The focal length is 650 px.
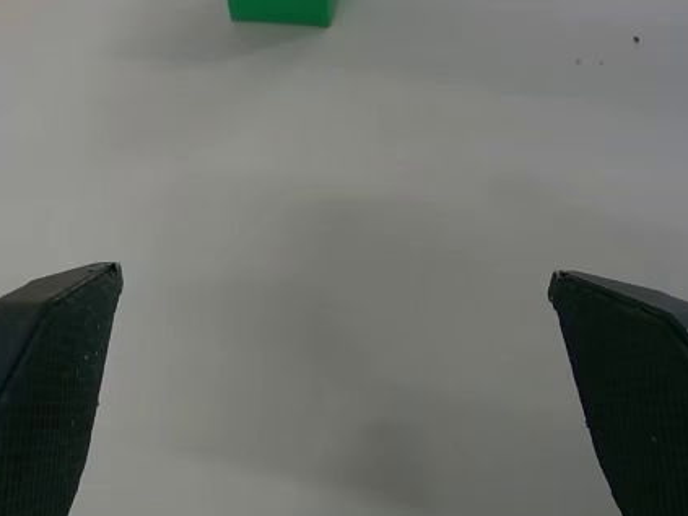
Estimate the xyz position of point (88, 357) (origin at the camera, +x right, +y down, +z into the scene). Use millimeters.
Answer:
(-35, 14, 86)

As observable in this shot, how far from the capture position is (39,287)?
0.080 metres

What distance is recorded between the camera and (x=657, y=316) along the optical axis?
0.260 ft

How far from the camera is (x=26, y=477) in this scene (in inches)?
2.56

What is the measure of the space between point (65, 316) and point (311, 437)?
0.213 ft

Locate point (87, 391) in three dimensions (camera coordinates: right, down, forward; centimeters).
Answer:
(-3.5, 1.8, 8.5)

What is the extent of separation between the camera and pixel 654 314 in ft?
0.260

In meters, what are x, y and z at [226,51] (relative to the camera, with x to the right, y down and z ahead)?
(-0.036, -0.063, 0.192)

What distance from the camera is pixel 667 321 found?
0.255 ft

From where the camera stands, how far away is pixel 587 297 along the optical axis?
0.095 meters

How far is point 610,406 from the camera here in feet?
0.287

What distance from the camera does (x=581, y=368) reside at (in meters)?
0.096

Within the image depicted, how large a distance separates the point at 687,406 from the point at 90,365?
7.4cm

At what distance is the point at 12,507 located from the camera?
0.204 feet
